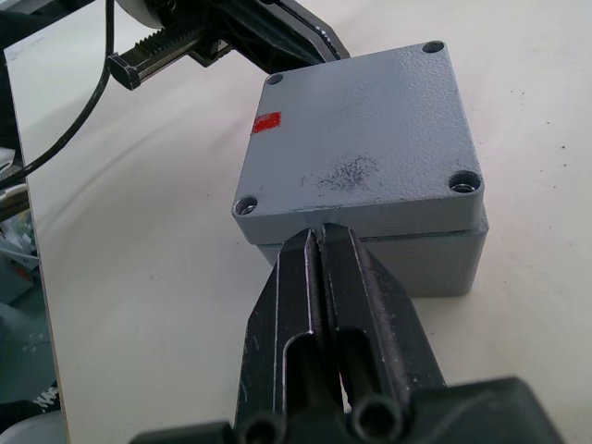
how far the surface at 474,372 from the grey lid located at 357,152 8 centimetres.
Which would the camera see as farther away: the surface at 508,312 or the grey lid located at 357,152? The surface at 508,312.
From this vantage point, how far off is the surface at 468,380? 12 centimetres.
For the surface at 578,65 and the surface at 287,106, how much farther from the camera is the first? 7 centimetres.
